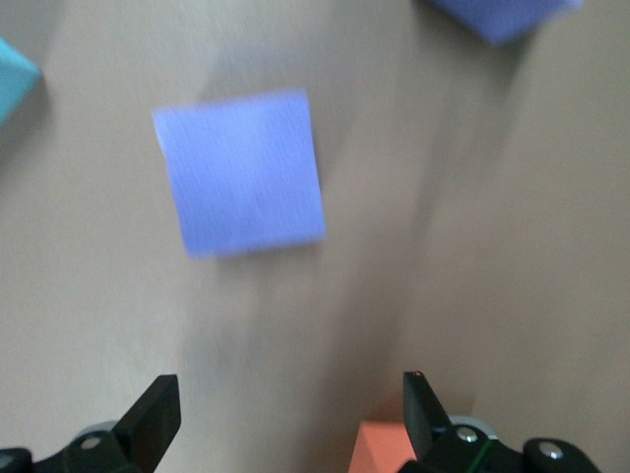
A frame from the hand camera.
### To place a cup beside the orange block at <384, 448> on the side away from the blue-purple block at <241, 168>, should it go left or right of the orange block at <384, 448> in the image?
right

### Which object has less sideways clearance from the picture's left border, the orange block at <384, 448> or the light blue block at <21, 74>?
the light blue block

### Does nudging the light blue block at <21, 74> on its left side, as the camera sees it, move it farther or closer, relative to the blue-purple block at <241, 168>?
closer

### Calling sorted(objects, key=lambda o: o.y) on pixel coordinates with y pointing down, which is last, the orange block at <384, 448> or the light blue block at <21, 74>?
the orange block

